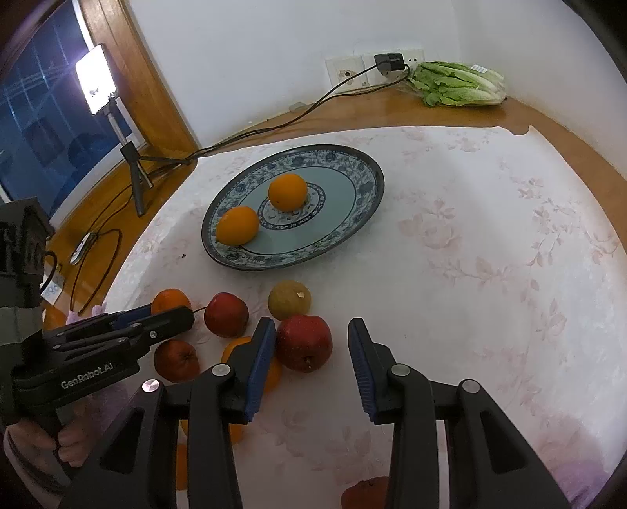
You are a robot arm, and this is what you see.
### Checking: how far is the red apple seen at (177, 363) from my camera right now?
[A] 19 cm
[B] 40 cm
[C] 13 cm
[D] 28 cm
[C]

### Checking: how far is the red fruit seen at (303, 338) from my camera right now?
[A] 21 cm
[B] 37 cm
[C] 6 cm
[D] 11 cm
[D]

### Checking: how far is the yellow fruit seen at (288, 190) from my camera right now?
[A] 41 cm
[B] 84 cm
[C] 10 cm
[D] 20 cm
[D]

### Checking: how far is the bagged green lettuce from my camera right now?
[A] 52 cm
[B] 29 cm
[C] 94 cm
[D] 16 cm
[B]

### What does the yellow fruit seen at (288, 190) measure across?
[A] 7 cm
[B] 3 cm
[B]

